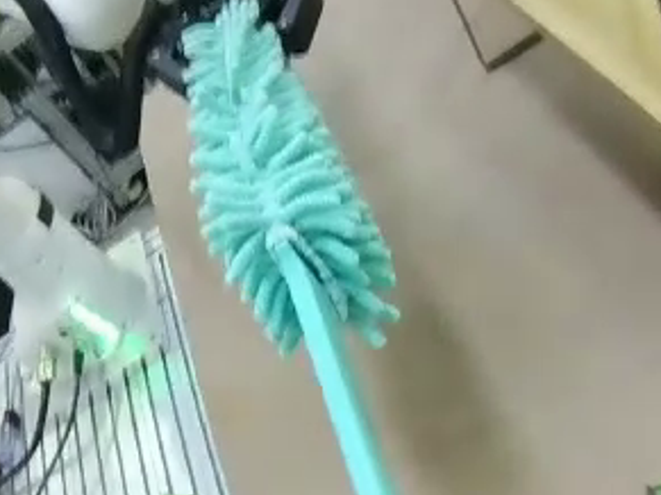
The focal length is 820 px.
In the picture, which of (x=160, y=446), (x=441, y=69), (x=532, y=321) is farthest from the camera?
(x=160, y=446)

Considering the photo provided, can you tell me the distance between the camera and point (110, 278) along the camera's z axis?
1.04 meters

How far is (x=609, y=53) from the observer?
19.86 inches

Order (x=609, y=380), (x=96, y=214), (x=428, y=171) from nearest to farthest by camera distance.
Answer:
(x=609, y=380), (x=428, y=171), (x=96, y=214)

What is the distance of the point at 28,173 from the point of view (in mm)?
2557

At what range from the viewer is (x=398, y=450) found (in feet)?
1.95

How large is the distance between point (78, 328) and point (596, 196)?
2.199 feet

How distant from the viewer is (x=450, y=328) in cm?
64.0

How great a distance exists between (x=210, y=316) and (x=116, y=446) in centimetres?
27.9

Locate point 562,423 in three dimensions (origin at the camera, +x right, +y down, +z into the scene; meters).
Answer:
(0.159, 0.121, 0.540)

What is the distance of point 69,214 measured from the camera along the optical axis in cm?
265.6

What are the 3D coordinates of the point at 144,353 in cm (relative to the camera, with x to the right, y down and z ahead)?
(-23.7, 13.3, 102.0)

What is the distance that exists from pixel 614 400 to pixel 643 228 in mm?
149

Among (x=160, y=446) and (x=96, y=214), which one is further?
(x=96, y=214)

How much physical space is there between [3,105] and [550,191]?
2.21 metres

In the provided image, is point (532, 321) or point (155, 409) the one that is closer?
point (532, 321)

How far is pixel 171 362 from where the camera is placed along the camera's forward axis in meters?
1.00

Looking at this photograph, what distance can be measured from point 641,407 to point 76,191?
239.4 cm

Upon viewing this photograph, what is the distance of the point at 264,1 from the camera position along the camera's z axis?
559 mm

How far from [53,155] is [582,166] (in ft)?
7.25

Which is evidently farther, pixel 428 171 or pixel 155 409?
pixel 155 409

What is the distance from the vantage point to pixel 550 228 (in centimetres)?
65.0

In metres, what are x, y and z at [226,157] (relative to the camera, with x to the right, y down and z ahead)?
(-0.053, -0.045, 0.410)
